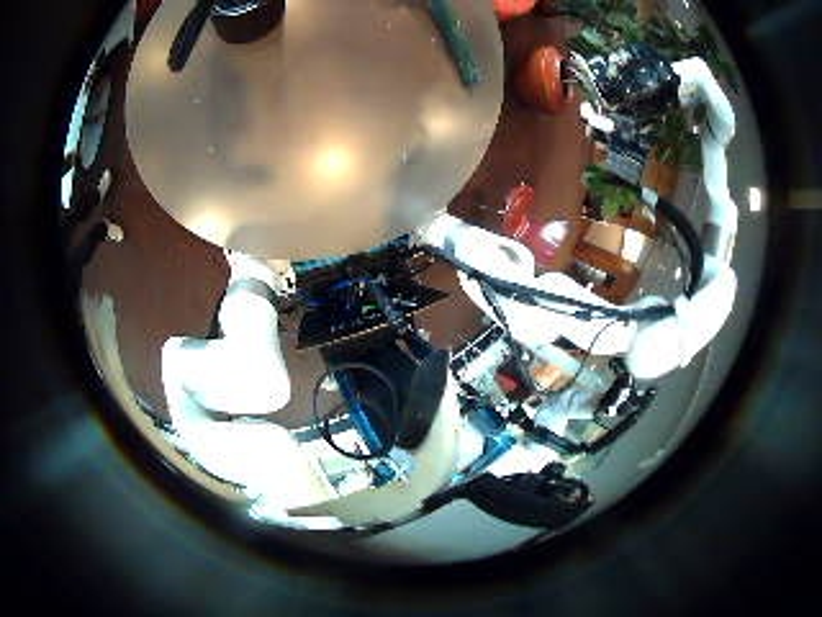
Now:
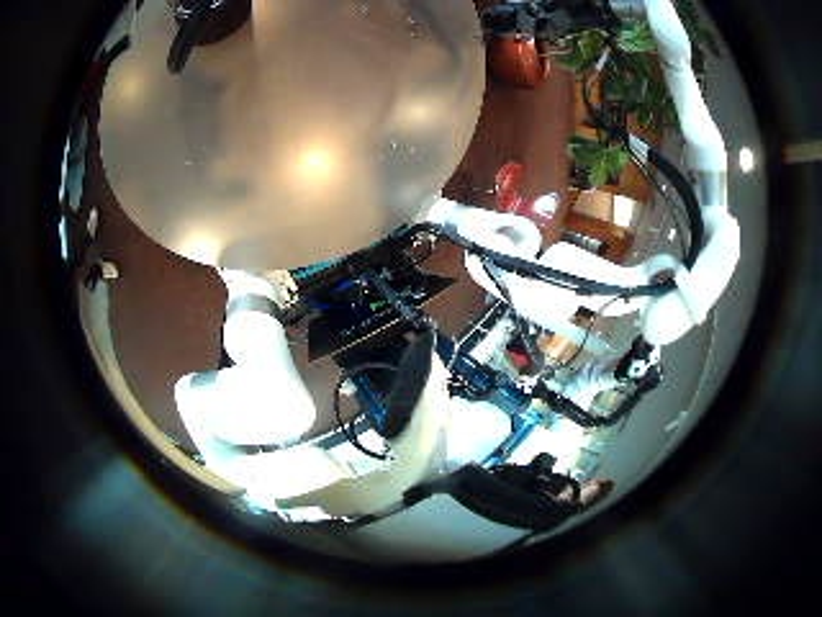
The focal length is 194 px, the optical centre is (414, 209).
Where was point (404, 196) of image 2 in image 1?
[412, 207]
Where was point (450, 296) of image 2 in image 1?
[447, 312]
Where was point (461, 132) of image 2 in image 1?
[473, 152]
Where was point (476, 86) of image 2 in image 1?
[492, 108]
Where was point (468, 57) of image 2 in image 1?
[487, 80]
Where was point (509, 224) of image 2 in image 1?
[509, 249]
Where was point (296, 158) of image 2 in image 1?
[314, 157]
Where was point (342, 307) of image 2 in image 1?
[336, 304]
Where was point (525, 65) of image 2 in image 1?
[547, 89]
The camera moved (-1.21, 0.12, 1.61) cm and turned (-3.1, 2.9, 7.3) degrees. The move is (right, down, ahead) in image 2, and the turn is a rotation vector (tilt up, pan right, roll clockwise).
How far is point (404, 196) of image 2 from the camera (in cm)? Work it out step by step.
In image 1: (412, 207)
Lens distortion: small
Without the rotation = (412, 207) rotated by (3.1, -2.9, -7.3) degrees = (401, 197)
Disparity in x = 401 - 404 = -3 px, too small to triangulate
Estimated depth: about 41.7 cm
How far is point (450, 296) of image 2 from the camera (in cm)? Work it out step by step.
In image 1: (447, 312)
Lens distortion: too large to triangulate
Estimated depth: about 216.6 cm
